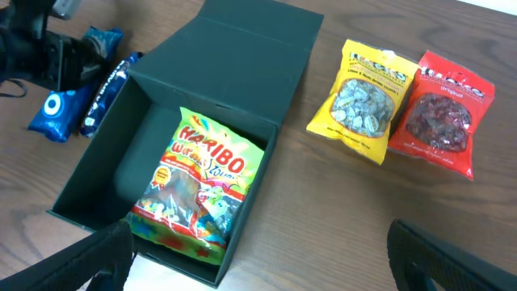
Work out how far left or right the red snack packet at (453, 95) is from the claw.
Right: 271 mm.
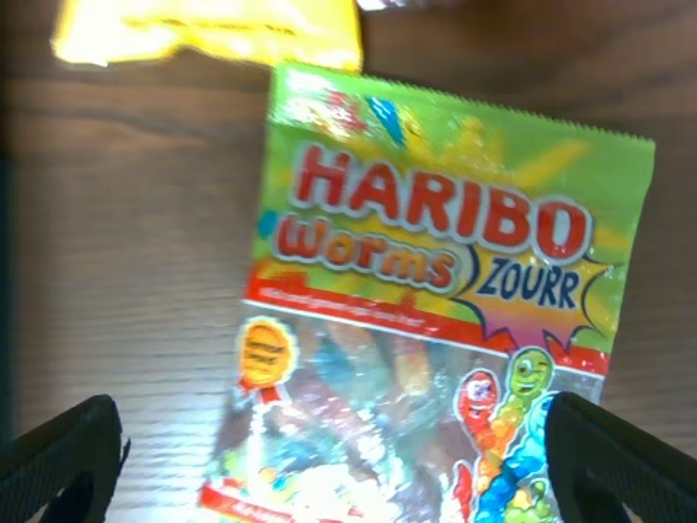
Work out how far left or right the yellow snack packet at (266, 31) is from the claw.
Left: 22 mm.
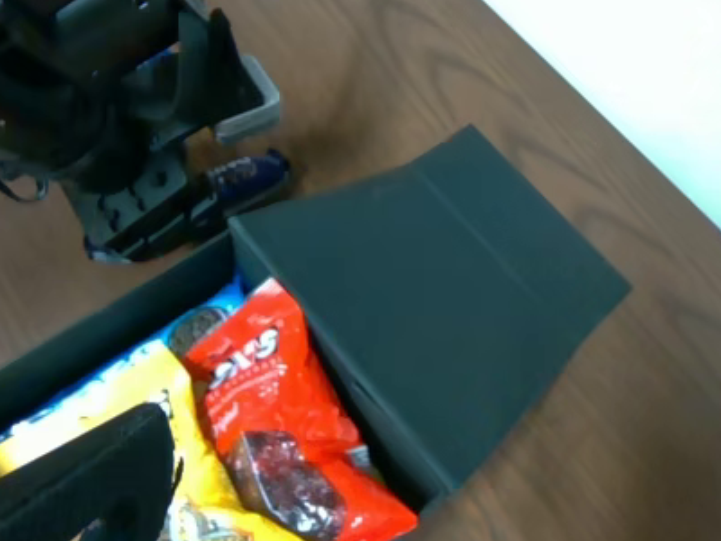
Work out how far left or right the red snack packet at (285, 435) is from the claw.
Left: 88 mm.
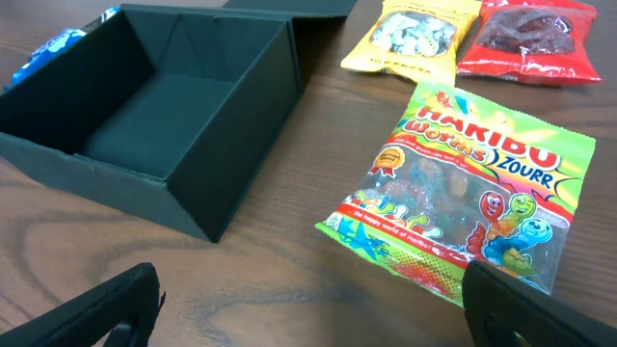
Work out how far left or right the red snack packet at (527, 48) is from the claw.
Right: 203 mm.
